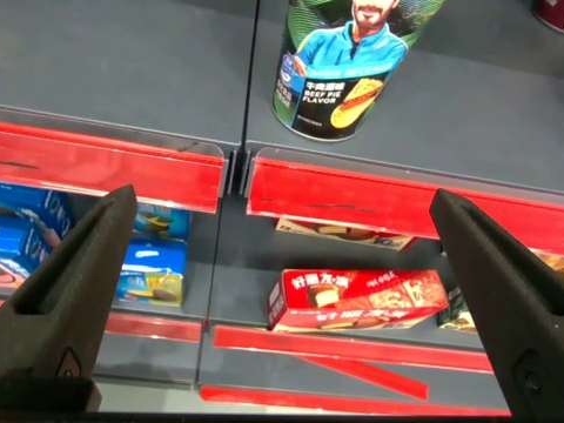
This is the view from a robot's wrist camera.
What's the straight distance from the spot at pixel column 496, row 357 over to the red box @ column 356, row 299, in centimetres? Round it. 44
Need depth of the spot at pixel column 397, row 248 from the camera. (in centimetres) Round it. 69
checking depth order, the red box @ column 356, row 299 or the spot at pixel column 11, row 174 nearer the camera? spot at pixel column 11, row 174
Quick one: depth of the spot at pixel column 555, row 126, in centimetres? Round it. 31
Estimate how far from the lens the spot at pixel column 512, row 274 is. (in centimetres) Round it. 9
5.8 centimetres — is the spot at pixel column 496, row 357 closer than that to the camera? no
